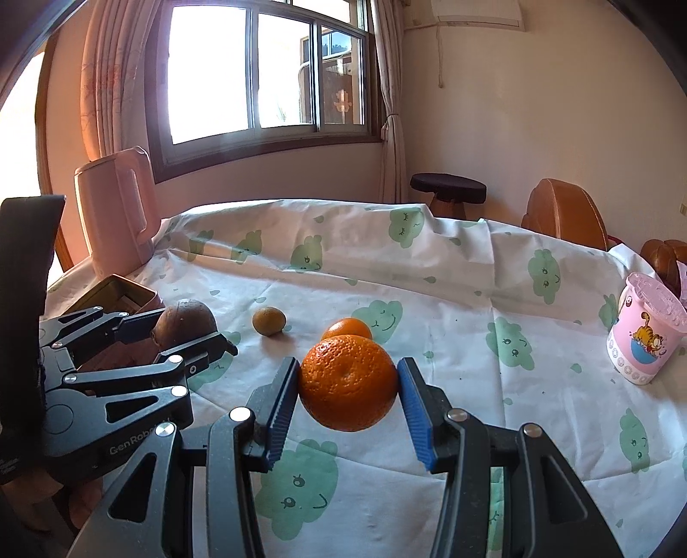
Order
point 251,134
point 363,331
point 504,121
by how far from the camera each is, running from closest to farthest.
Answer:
point 363,331
point 251,134
point 504,121

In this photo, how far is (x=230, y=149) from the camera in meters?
1.082

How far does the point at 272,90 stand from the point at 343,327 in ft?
5.450

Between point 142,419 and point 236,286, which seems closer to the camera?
point 142,419

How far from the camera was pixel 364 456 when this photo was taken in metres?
0.136

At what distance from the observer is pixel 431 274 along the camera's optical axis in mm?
270

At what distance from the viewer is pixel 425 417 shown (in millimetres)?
75

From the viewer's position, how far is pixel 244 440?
2.65 inches

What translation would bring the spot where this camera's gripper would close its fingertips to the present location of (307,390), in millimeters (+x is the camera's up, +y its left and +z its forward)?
(-4, 18, -23)

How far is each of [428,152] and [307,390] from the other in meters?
2.481

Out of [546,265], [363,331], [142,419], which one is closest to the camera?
[142,419]

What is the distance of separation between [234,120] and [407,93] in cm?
164.0

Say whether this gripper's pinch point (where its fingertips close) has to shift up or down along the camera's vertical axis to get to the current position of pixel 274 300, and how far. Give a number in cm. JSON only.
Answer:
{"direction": "up", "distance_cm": 3.2}

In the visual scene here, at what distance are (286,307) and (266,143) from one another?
133.6cm

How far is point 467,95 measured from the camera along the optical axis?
157.8 cm

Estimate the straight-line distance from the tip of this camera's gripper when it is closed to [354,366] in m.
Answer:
0.023

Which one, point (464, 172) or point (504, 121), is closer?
point (504, 121)

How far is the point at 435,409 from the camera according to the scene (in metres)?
0.079

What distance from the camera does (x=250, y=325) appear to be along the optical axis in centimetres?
23.7

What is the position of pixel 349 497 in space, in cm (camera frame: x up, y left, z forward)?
(-11.1, -0.2, 11.4)

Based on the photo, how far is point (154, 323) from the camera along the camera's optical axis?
15.3 cm

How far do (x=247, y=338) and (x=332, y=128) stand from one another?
188.5 cm

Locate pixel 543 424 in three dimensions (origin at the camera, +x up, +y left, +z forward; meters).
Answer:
(-0.092, -0.140, 0.131)

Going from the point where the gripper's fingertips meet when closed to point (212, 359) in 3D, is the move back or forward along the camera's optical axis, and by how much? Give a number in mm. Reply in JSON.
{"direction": "forward", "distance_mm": 19}

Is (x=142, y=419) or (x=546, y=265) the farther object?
(x=546, y=265)

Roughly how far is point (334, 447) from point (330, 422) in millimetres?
54

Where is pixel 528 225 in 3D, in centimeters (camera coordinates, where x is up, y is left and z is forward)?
(47.6, -124.2, 144.3)
